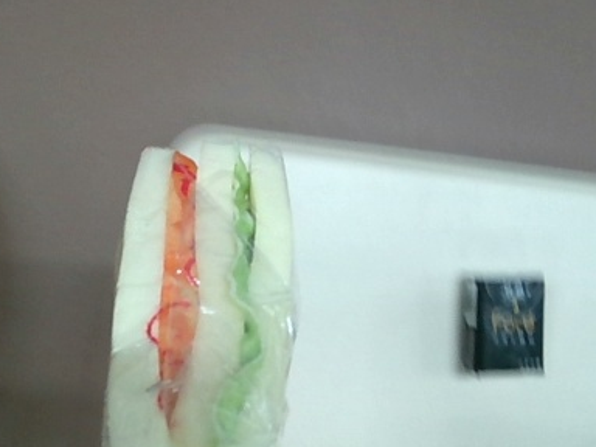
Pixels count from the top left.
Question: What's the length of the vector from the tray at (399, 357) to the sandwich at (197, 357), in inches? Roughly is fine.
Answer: About 13in apart.

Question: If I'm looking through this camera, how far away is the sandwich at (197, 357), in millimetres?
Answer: The depth is 139mm.

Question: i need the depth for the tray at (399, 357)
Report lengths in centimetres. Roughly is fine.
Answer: 45cm or so.

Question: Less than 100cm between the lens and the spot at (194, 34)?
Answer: yes

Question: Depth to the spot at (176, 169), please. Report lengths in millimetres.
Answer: Estimated at 189mm.

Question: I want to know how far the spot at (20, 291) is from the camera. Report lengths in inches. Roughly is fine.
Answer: It's 16in away.

